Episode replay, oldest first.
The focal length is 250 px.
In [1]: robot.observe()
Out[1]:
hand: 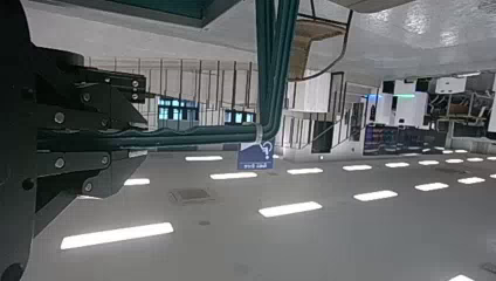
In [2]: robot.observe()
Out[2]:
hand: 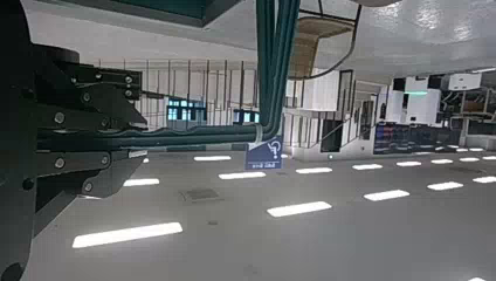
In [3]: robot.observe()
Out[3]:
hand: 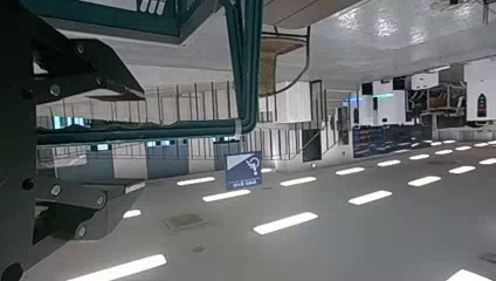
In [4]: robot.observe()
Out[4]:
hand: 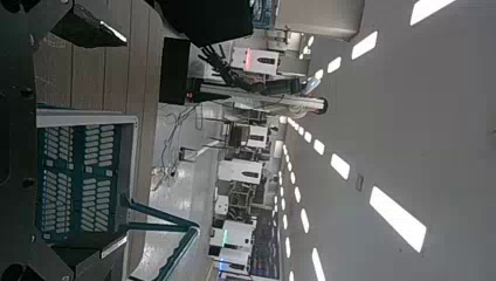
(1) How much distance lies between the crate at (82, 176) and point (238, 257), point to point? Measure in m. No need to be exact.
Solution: 6.5
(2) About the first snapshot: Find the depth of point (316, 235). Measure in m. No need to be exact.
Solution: 3.5
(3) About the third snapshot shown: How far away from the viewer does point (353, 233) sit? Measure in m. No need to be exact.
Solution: 3.7
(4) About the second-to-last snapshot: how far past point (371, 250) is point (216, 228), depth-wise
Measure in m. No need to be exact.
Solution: 1.0
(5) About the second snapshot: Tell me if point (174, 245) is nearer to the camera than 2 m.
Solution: no
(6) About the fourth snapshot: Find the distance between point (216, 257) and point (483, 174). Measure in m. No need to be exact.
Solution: 5.7
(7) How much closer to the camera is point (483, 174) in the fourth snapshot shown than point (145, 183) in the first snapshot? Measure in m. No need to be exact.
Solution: 3.3
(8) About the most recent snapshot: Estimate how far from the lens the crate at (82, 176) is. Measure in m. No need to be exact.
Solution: 0.4
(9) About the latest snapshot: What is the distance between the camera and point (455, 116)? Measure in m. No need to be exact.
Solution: 2.2
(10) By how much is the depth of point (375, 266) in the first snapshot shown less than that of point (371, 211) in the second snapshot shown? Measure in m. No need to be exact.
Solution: 1.3
